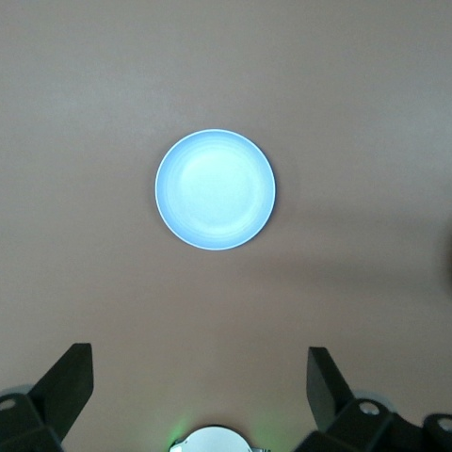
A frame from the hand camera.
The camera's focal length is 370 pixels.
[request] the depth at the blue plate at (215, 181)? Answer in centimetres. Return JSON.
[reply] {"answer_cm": 61.7}
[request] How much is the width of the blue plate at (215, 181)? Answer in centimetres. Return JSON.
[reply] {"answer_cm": 19.7}
